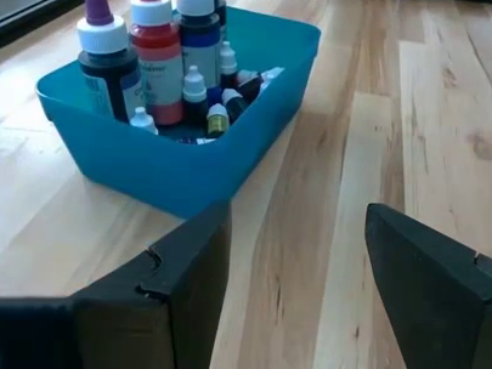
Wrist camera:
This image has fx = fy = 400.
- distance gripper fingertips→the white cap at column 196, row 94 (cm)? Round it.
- 20 centimeters
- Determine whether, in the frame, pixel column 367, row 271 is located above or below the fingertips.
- below
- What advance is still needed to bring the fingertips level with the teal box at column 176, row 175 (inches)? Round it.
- 4 inches
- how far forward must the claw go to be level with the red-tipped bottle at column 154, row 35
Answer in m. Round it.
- 0.18 meters
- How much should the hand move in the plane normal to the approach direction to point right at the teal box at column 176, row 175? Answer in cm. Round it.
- 6 centimeters left; 3 centimeters down
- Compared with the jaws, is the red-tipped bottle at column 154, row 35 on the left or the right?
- left
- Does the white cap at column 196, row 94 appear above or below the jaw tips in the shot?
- above
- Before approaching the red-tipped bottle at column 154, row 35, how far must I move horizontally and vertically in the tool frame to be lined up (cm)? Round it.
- 9 centimeters left; 4 centimeters up
